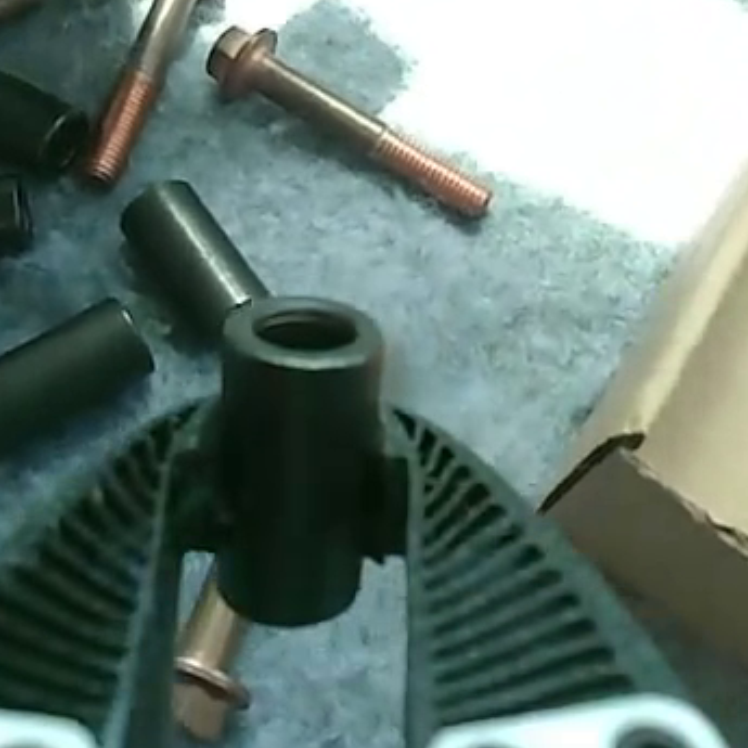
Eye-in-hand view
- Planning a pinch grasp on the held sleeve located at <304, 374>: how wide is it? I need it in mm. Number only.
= 20
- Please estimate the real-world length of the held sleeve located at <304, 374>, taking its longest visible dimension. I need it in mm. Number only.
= 38
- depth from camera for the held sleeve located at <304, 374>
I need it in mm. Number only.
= 107
